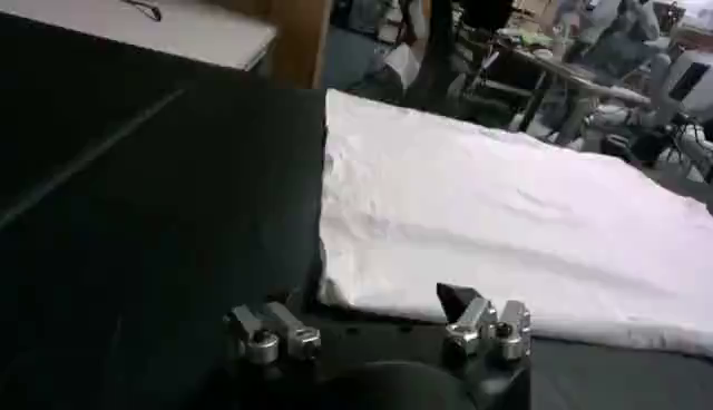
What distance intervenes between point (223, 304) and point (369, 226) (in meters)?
0.149

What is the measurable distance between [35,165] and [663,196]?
0.800 meters

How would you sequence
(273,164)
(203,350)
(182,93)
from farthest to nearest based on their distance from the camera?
(182,93)
(273,164)
(203,350)

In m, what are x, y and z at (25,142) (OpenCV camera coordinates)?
(-0.282, -0.054, 0.313)

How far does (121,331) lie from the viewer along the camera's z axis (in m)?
0.207

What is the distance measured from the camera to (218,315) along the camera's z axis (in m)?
0.229

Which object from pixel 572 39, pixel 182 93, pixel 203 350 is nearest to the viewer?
pixel 203 350

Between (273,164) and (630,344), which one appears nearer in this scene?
(630,344)

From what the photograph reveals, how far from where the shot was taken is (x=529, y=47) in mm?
2167

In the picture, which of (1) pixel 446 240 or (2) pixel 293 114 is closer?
(1) pixel 446 240

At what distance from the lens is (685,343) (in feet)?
0.996

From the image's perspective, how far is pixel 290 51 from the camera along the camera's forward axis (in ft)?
3.775

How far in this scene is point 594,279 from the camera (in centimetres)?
35.3

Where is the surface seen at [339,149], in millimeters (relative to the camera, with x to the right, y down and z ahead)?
(-18, -67, 449)

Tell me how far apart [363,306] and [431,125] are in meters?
0.409

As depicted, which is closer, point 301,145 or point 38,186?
point 38,186

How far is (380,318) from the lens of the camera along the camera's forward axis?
26.0 centimetres

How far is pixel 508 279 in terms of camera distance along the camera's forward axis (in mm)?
322

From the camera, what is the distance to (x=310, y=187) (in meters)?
0.370

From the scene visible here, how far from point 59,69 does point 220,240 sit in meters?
0.347

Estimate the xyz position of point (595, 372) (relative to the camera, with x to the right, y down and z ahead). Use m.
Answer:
(0.176, 0.122, 0.266)

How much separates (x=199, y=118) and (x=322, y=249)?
0.240m

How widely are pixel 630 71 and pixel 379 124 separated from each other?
1.795m
